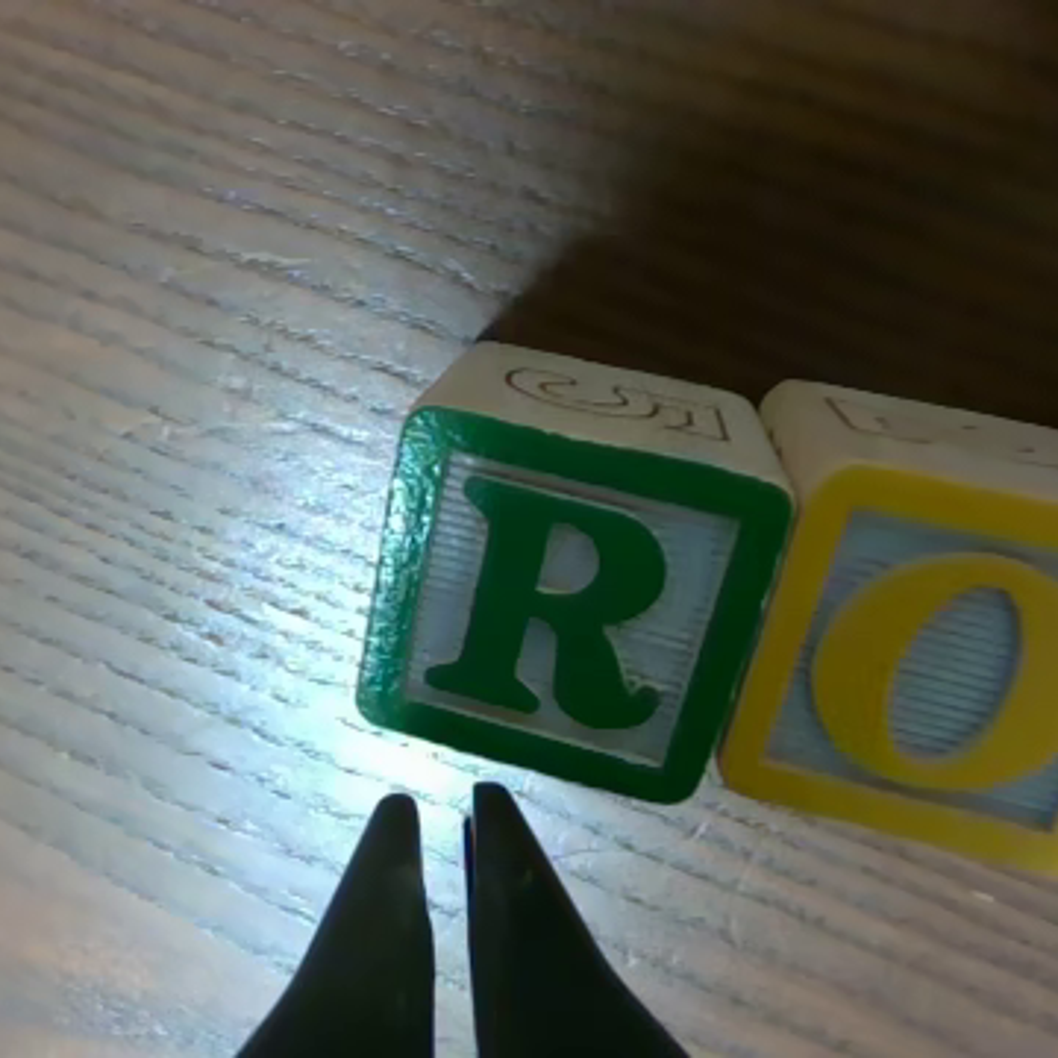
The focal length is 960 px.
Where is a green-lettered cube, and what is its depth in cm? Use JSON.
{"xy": [589, 489], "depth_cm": 7.2}
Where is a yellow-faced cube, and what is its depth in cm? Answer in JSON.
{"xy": [1006, 592], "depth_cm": 6.8}
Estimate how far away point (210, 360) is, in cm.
10.8
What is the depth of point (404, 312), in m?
0.102
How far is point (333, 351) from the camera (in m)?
0.105
